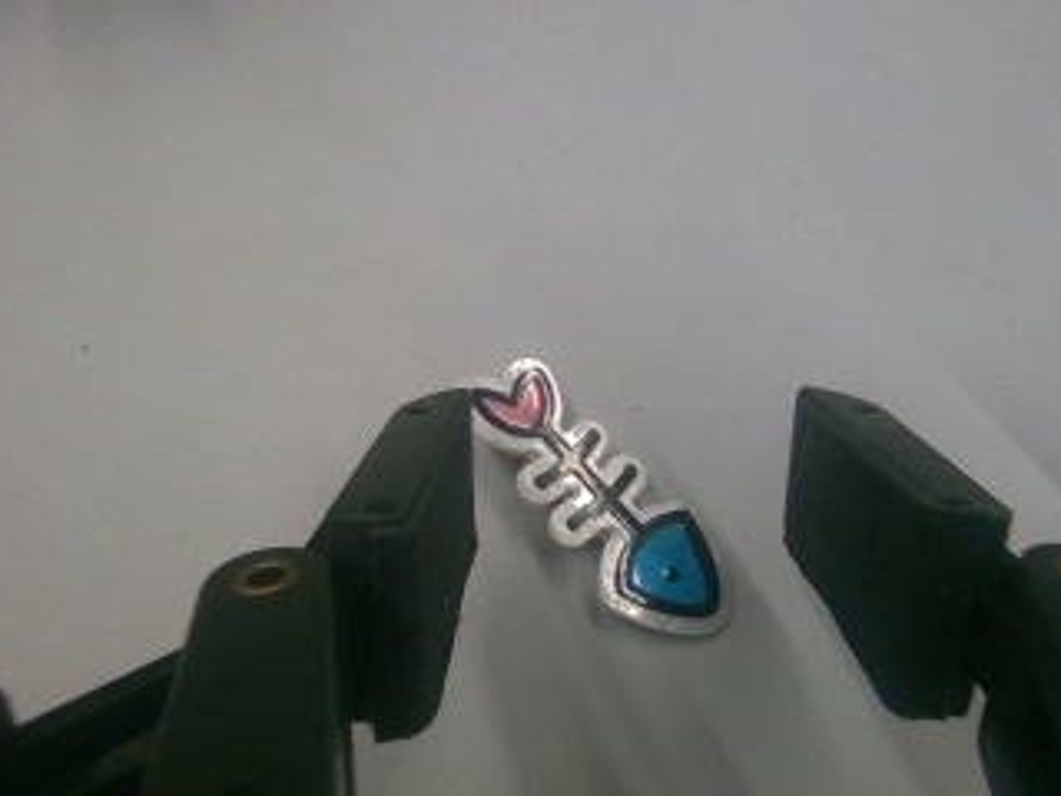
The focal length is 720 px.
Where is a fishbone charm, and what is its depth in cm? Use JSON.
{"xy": [595, 492], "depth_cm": 12.5}
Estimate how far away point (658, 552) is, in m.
0.118
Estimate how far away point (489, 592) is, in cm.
11.5
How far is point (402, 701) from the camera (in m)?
0.068
